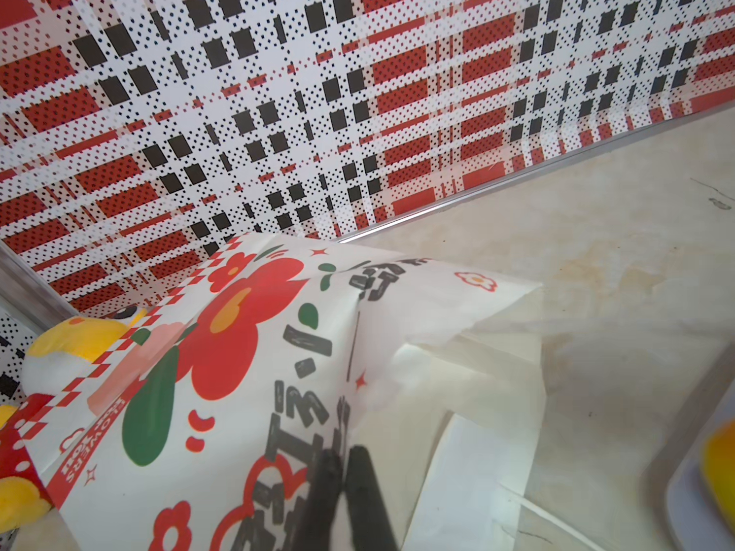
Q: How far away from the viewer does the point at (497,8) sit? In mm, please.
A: 402
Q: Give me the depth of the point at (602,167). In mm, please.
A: 463
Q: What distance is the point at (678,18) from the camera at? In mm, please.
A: 478
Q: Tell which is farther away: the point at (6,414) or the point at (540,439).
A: point at (6,414)
